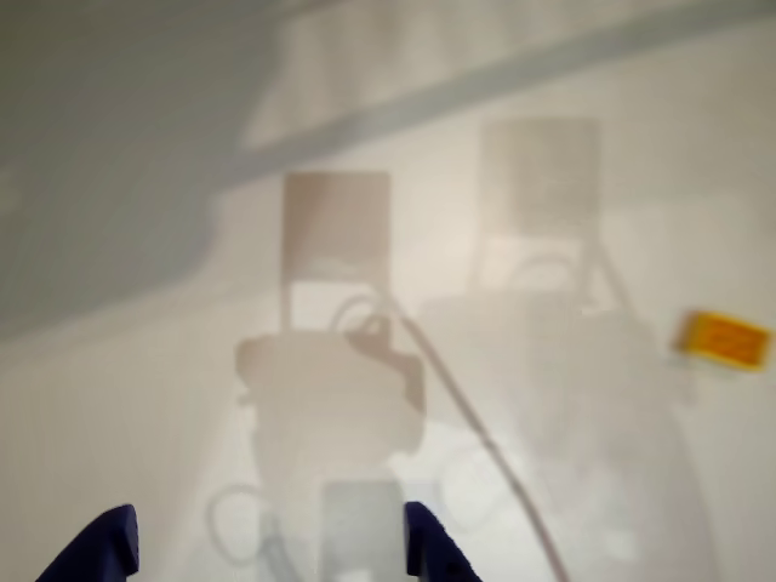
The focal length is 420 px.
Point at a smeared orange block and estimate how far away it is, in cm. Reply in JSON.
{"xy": [726, 338], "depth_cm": 18.1}
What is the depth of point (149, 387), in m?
0.230
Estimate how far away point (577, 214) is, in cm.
19.5
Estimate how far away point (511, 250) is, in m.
0.200
